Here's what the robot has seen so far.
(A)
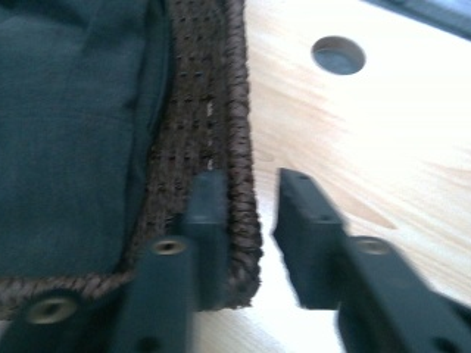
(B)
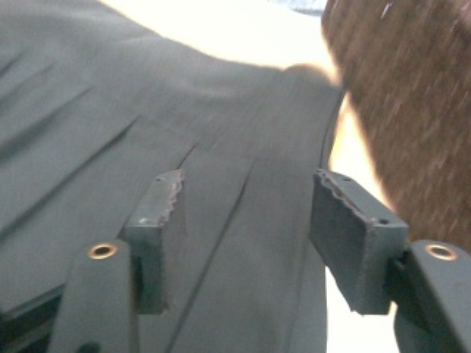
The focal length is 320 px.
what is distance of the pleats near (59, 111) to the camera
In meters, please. 0.287 m or so.
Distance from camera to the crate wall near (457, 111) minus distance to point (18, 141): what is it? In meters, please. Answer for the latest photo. Around -0.085 m, I think.
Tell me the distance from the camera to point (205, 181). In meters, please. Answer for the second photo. Roughly 0.256 m from the viewpoint.
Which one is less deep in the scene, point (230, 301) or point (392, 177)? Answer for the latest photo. Point (230, 301) is the nearer one.
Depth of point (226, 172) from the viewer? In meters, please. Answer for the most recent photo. Its depth is about 0.260 m.
